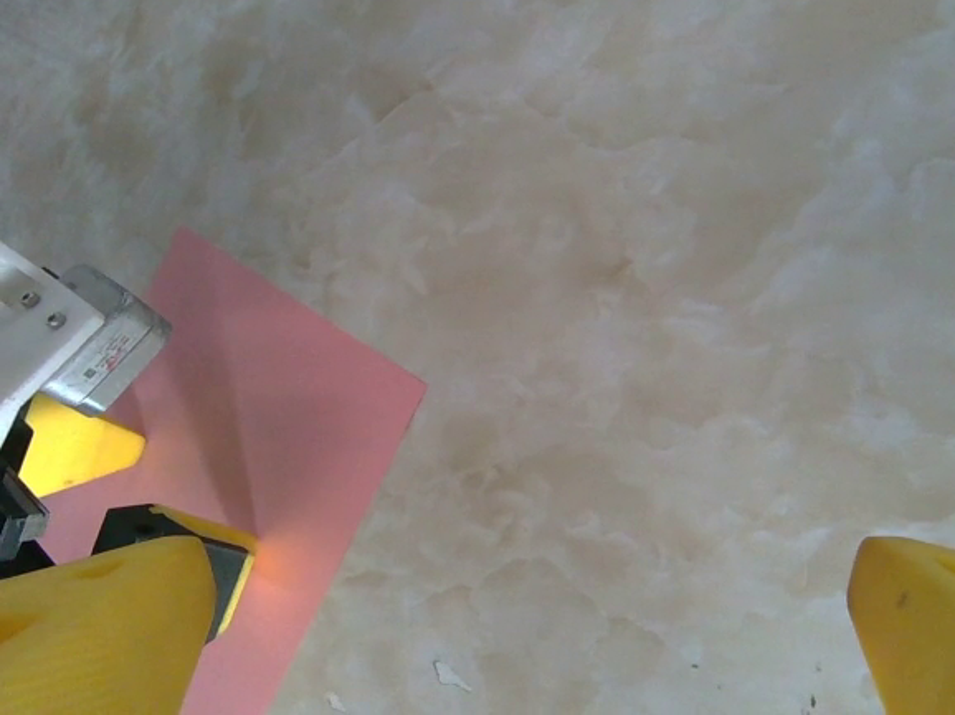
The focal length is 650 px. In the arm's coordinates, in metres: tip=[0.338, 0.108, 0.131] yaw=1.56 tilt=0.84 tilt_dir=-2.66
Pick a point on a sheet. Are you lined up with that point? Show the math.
Sheet: pixel (289, 451)
Going straight down, the gripper lands at: (718, 534)
Offset right in the image ≈ -0.180 m
Offset up in the image ≈ 0.031 m
Image right, in the arm's axes = (cos(yaw), sin(yaw)) = (cos(1.56), sin(1.56)) = (0.011, 1.000)
Image up, in the arm's axes = (-sin(yaw), cos(yaw)) = (-1.000, 0.011)
Move = offset right · image right + offset up · image up = -0.180 · (0.011, 1.000) + 0.031 · (-1.000, 0.011) = (-0.033, -0.180) m
Goal = tip + move = (0.338, 0.108) + (-0.033, -0.180) = (0.305, -0.072) m
Length of the move = √((-0.033)² + (-0.180)²) = 0.183 m
Lined up (within 0.02 m)? 0.183 ≥ 0.02, so no
